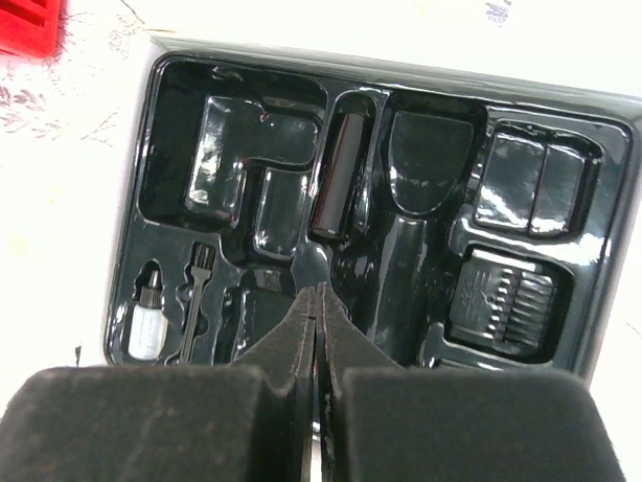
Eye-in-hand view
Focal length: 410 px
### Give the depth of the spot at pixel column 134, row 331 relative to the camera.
0.249 m

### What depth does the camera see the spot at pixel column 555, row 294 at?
0.198 m

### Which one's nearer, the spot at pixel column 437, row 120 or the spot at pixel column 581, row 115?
The spot at pixel column 581, row 115

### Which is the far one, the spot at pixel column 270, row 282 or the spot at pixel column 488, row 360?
The spot at pixel column 270, row 282

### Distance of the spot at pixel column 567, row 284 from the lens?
0.194 m

